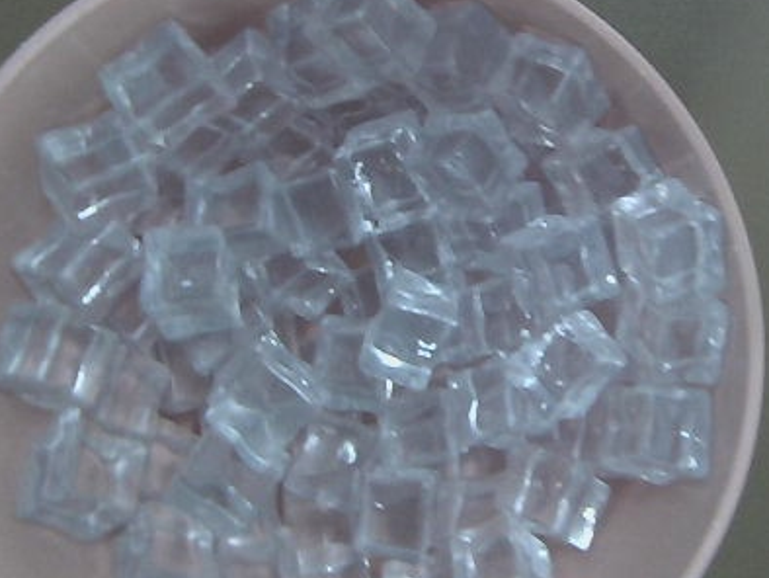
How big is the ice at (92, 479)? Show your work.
Actual span ~ 2.9 cm
Opposite edges: (32, 457), (138, 496)
Span in the image = sqrt((138 - 32)**2 + (496 - 457)**2) = 113 px
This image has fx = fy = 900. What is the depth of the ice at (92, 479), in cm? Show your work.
Depth = focal length * actual span / span in the image = 900 * 2.9 / 113 = 23.1 cm
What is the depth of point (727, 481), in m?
0.219
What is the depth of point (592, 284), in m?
0.238
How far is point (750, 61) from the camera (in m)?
0.317
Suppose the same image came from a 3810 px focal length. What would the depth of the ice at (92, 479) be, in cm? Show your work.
Depth = focal length * actual span / span in the image = 3810 * 2.9 / 113 = 97.8 cm
